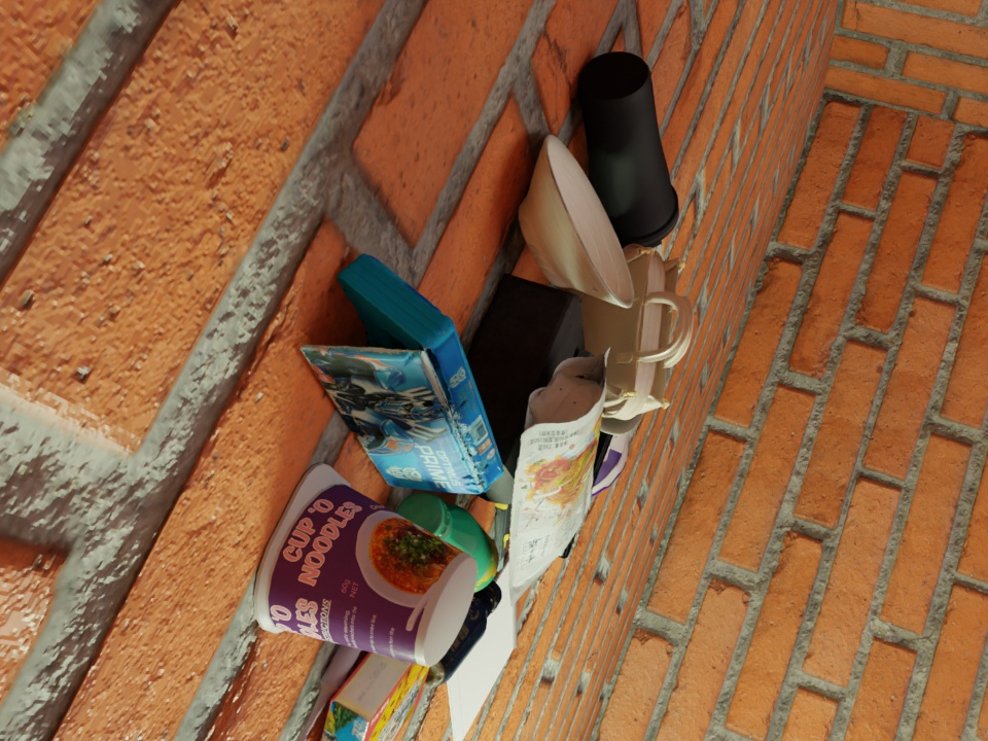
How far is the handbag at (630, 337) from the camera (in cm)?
103.2
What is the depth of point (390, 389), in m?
0.66
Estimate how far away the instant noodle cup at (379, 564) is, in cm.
68.3
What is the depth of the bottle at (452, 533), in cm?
87.9
